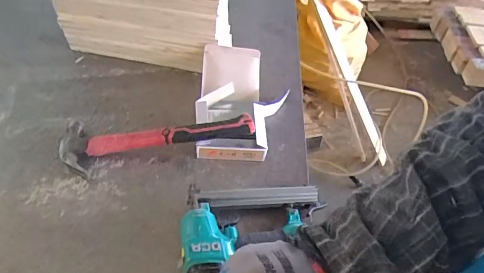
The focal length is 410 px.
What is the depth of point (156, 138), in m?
0.689
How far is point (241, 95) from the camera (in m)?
0.777
